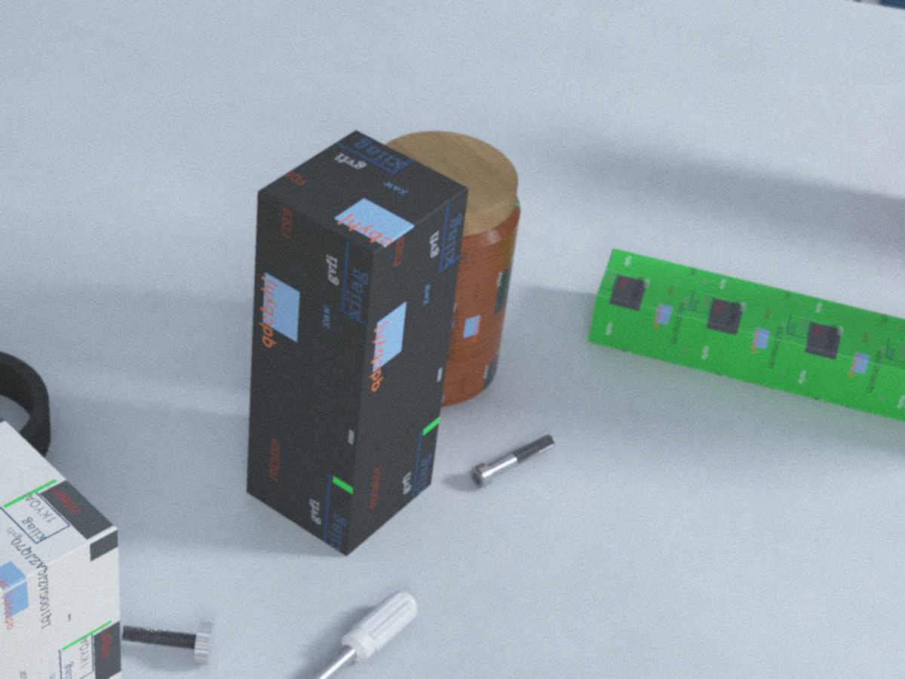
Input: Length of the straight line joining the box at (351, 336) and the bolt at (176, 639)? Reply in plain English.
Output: distance from the box at (351, 336) to the bolt at (176, 639) is roughly 0.164 m
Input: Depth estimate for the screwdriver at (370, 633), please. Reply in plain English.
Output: From where the picture was taken, the screwdriver at (370, 633) is about 0.866 m away.
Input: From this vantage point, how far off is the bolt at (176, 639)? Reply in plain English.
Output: The bolt at (176, 639) is at a depth of 0.856 m.
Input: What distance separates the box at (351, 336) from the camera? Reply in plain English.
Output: As far as I can tell, the box at (351, 336) is 0.836 m from the camera.
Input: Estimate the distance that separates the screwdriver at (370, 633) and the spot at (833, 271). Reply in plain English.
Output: The screwdriver at (370, 633) and the spot at (833, 271) are 0.431 m apart.
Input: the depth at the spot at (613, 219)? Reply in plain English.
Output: As far as I can tell, the spot at (613, 219) is 1.164 m from the camera.
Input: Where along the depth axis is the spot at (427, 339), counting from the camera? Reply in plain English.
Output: The spot at (427, 339) sits 0.883 m from the camera.
